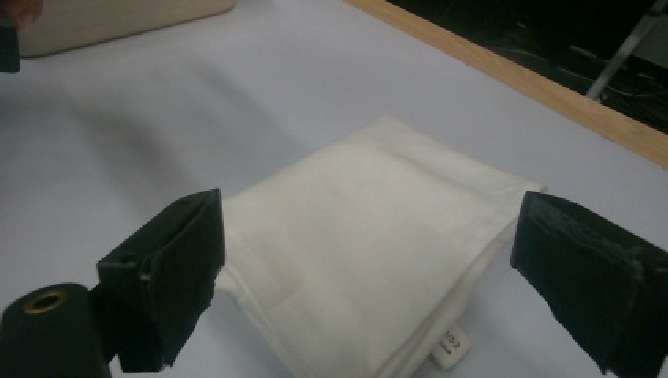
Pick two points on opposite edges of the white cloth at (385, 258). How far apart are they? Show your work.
Real size ≈ 13.3 cm
Opposite edges: (266, 179), (462, 310)
Apparent size = √((462 − 266)² + (310 − 179)²) = 236 px
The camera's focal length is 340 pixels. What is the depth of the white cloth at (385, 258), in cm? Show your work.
Depth = focal length × real size ÷ apparent size = 340 × 13.3 ÷ 236 = 19.2 cm
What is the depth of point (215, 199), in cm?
7.8
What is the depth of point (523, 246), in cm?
8.8
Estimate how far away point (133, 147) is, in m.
0.26
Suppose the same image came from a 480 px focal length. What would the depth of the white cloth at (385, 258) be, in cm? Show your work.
Depth = focal length × real size ÷ apparent size = 480 × 13.3 ÷ 236 = 27.1 cm
